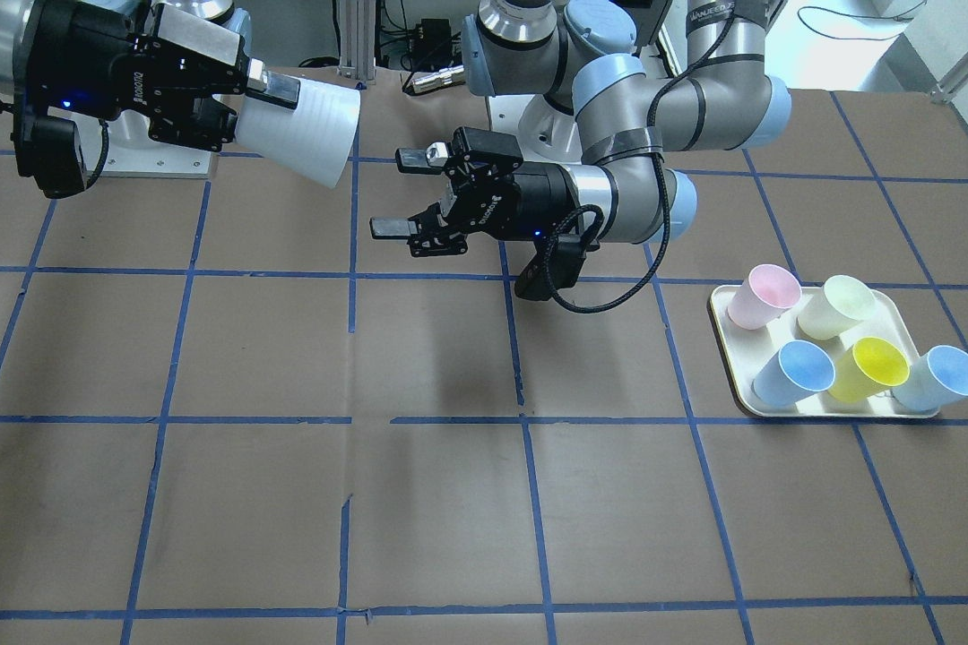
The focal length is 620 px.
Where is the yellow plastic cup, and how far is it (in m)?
(870, 366), 0.882 m
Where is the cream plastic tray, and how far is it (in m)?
(780, 368), 0.847 m
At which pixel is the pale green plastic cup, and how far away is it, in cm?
(842, 302), 92.4 cm
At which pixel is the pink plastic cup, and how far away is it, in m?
(768, 291), 0.938 m
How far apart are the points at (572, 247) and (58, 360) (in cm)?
72.0
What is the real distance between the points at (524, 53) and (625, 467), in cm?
60.5
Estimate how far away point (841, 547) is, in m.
0.796
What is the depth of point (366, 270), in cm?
97.7
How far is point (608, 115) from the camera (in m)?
0.628
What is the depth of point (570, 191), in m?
0.579
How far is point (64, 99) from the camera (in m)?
0.437
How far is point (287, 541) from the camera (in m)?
0.769
